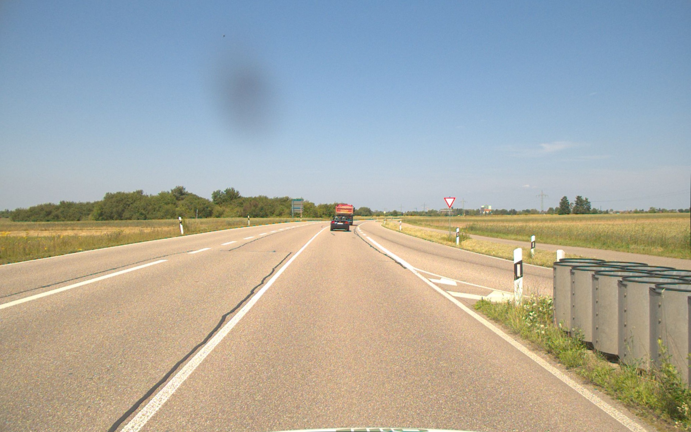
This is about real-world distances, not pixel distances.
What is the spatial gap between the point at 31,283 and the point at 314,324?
7524 mm

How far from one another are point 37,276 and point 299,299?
7.15 metres

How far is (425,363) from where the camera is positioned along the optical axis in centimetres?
608

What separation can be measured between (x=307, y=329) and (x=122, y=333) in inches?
91.1

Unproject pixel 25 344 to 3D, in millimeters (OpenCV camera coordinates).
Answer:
(-3752, 1451, 6698)

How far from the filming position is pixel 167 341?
6.91 m

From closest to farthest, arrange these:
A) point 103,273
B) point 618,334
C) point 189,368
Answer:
point 189,368
point 618,334
point 103,273

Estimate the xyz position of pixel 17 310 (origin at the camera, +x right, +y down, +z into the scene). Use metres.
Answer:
(-5.18, 1.44, 9.02)

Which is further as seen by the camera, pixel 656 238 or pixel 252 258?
pixel 656 238

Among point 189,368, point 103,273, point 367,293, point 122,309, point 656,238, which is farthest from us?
point 656,238

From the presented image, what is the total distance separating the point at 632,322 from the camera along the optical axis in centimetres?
567

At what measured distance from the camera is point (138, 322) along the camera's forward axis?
8053mm

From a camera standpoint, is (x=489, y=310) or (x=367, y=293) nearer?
(x=489, y=310)

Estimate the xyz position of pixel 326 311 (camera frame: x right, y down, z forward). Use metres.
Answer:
(-0.38, 1.49, 9.14)

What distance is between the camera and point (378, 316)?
29.0 feet

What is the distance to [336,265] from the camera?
56.4ft

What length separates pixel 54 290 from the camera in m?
11.2

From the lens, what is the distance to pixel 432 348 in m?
6.82

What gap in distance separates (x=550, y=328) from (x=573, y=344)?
67 cm

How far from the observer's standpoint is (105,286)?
1186 cm

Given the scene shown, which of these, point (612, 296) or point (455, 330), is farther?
point (455, 330)

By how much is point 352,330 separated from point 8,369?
392 centimetres

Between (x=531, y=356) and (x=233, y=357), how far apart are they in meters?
3.27
